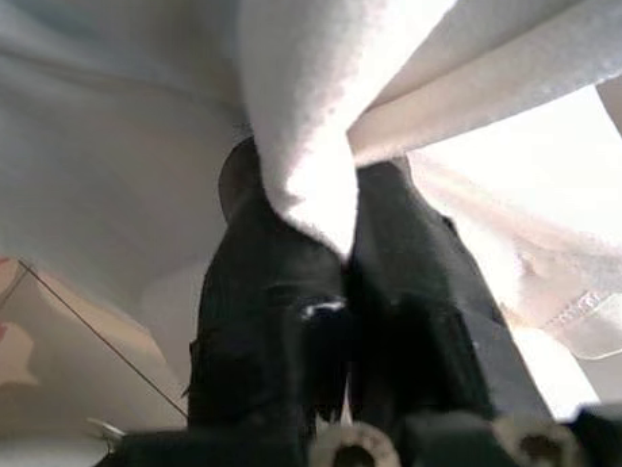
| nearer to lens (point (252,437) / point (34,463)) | point (252,437) |
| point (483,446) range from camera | 5.7 centimeters |
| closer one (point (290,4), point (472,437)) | point (472,437) |
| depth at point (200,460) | 5.4 centimeters |
